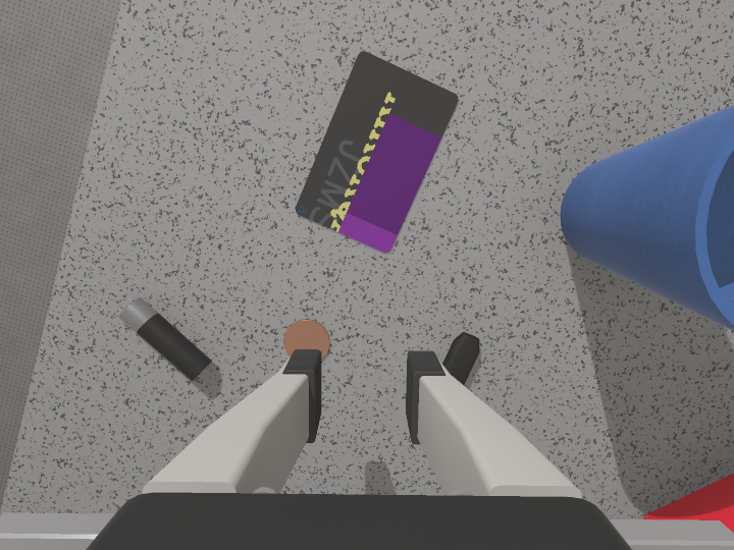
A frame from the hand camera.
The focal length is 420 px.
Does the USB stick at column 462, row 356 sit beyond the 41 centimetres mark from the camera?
no
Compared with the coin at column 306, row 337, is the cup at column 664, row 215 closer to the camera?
yes
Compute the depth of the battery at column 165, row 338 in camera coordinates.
about 21.6 centimetres
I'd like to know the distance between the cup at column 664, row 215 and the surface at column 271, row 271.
about 17.1 centimetres
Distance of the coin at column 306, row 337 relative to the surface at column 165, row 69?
about 15.2 centimetres
